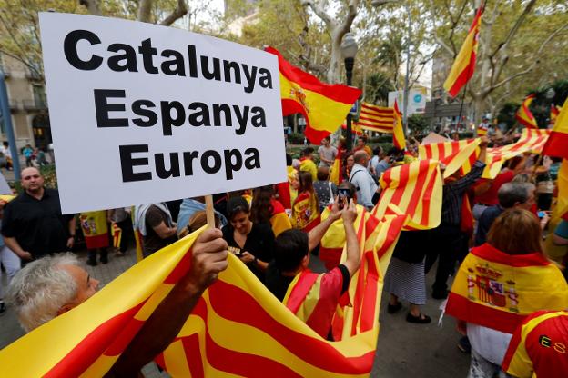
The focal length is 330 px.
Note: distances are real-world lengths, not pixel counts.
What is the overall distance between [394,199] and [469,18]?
1586cm

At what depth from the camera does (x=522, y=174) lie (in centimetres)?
471

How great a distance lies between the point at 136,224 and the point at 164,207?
341 mm

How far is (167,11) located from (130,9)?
256cm

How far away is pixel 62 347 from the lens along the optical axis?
0.98m

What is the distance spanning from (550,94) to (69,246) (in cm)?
2843

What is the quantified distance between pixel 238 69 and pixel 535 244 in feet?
7.32

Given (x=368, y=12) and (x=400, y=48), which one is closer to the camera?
(x=368, y=12)

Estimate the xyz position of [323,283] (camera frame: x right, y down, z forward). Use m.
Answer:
(0.21, 0.50, 1.74)

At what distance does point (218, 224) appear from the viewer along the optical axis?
3428 mm

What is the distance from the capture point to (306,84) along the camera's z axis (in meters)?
4.62

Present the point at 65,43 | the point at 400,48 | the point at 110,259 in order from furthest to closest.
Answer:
the point at 400,48 → the point at 110,259 → the point at 65,43

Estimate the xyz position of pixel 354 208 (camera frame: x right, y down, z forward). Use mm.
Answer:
(508, 141, 2365)

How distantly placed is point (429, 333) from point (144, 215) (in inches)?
134

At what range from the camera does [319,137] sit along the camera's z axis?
445cm

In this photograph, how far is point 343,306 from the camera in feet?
7.29

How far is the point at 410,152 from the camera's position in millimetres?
10492

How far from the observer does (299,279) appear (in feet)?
6.03

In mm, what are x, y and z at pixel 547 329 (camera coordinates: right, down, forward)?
(1188, 634, 1479)

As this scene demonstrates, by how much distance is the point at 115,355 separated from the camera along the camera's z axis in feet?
3.78

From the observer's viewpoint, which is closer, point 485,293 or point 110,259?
point 485,293

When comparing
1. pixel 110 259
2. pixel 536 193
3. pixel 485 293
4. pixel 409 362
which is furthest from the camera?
pixel 110 259
